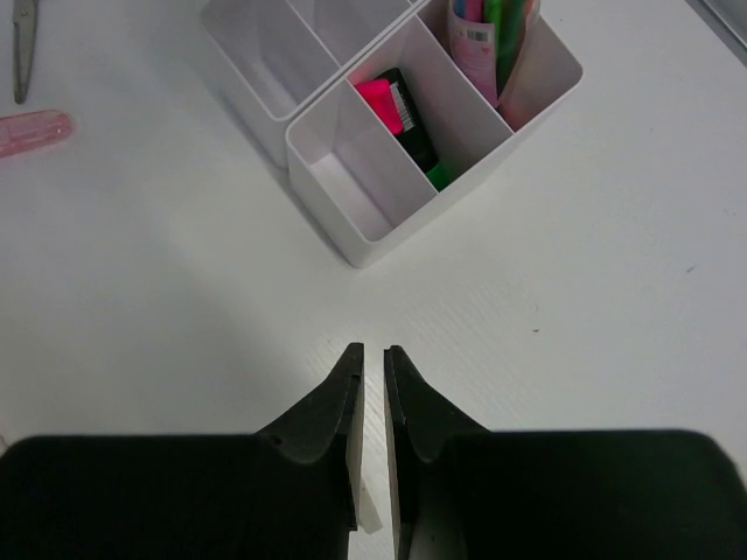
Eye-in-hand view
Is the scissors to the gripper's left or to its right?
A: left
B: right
A
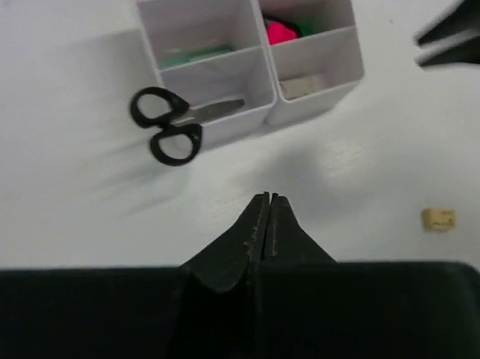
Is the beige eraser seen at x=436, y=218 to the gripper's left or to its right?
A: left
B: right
B
